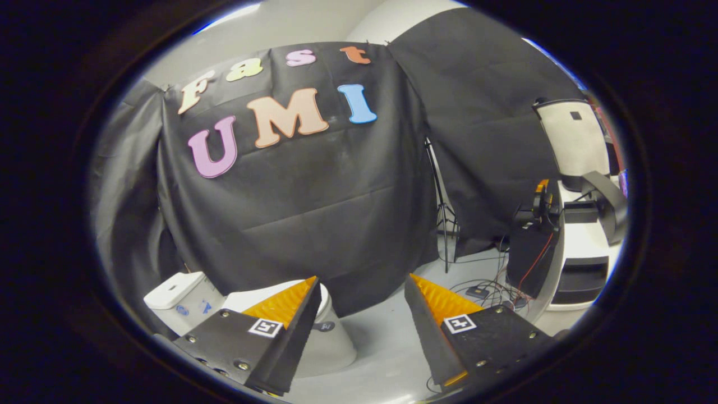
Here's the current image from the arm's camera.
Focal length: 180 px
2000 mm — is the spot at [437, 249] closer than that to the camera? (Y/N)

Y

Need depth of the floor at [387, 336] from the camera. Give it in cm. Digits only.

71.7

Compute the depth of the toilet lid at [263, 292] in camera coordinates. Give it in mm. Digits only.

592

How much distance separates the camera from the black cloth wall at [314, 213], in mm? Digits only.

880

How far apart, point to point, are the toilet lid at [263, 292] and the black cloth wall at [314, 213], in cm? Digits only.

48.6

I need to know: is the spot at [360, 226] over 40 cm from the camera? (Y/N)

Y

